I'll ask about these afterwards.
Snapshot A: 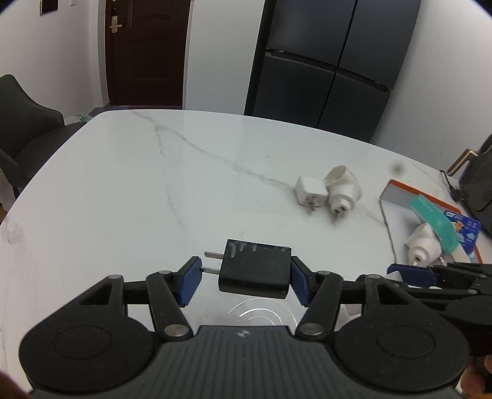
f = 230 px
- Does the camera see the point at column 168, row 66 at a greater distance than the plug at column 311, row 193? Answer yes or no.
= Yes
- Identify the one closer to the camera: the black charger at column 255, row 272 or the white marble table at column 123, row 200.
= black charger
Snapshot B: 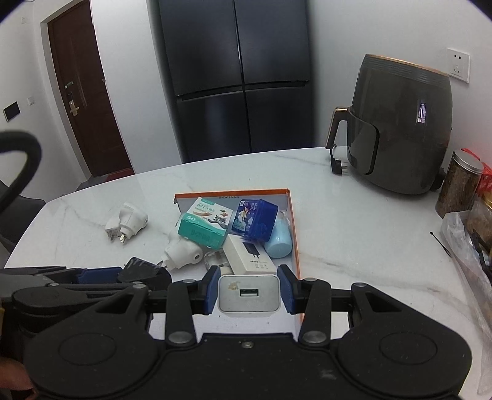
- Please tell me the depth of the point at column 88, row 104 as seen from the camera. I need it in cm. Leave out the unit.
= 171.8
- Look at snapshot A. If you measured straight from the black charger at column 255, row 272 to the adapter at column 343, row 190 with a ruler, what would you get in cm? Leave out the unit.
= 23.0
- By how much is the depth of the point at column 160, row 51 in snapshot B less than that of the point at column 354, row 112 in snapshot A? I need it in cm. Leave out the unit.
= 20.3
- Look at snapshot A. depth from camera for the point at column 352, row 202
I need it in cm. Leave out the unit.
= 30.4
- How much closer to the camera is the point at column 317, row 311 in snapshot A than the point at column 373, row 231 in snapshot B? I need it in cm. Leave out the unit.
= 30.7
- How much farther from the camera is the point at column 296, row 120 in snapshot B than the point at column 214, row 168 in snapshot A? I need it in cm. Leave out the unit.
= 95.6
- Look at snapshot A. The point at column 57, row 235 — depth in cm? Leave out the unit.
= 22.3
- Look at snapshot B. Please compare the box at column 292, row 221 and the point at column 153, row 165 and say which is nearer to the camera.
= box at column 292, row 221
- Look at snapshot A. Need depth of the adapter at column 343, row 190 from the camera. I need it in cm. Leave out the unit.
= 30.7
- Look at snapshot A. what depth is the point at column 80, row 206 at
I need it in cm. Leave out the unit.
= 26.1
